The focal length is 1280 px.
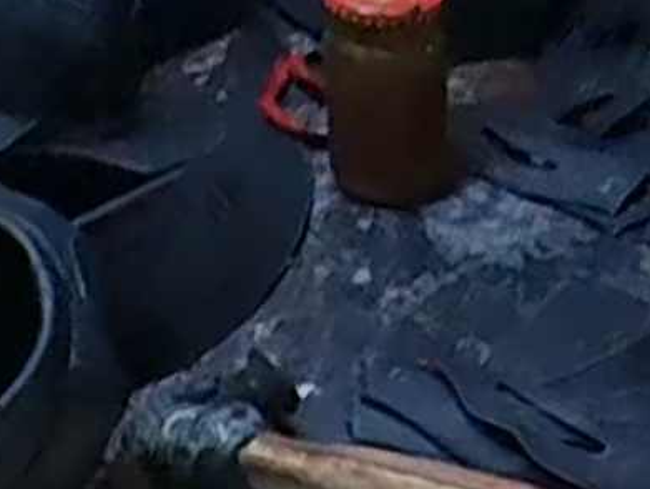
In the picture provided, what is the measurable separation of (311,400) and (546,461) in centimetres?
11.1

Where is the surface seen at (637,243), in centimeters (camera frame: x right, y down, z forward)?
(15.0, 0.0, 61.6)

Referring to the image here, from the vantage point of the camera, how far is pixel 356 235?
0.632 m

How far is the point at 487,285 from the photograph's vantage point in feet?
1.946

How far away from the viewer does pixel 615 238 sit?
2.038 feet

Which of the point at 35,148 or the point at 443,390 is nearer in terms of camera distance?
the point at 443,390

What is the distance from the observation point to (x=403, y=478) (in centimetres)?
39.8

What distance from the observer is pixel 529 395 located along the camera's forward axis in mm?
506

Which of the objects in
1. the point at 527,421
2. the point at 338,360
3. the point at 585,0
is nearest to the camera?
the point at 527,421

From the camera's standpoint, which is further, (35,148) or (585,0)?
(585,0)

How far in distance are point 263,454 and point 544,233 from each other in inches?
9.17

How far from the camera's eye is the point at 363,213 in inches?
25.58

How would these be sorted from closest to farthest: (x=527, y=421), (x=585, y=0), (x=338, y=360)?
(x=527, y=421)
(x=338, y=360)
(x=585, y=0)

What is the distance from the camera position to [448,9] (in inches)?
29.52

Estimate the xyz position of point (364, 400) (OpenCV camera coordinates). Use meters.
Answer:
(0.016, 0.062, 0.513)

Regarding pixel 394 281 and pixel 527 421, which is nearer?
pixel 527 421

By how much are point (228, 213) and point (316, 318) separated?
0.208ft

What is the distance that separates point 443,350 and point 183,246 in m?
0.125

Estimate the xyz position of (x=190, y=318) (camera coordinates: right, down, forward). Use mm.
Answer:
(-61, 33, 576)

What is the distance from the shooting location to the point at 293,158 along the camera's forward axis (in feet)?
2.225

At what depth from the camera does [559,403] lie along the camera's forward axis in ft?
1.643

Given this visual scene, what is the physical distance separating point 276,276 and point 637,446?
0.196 meters
